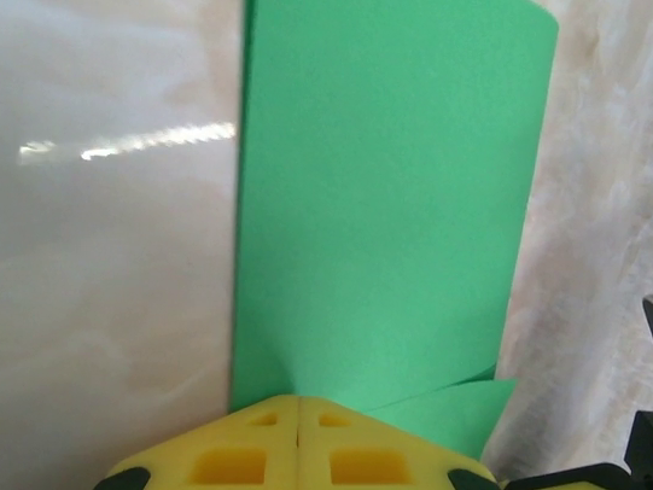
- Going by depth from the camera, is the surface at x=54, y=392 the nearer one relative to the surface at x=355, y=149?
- yes
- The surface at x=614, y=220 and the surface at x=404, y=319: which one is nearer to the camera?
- the surface at x=404, y=319
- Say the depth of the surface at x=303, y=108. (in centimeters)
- 8 centimeters
